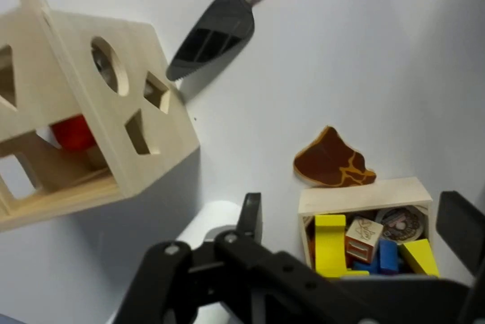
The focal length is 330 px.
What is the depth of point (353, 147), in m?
0.363
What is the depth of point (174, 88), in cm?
36.2
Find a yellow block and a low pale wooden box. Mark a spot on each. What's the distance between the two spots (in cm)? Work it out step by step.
Yellow block: pixel (416, 251), depth ≈ 32.4 cm
Low pale wooden box: pixel (394, 192), depth ≈ 33.8 cm
Gap across the image ≈ 5.9 cm
Depth gap = 33.8 - 32.4 = 1.4 cm
Total distance = √(gap across the image² + depth gap²) = √(5.9² + 1.4²) = 6.1 cm
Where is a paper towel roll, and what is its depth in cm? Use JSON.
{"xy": [218, 215], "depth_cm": 38.0}
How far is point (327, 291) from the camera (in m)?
0.082
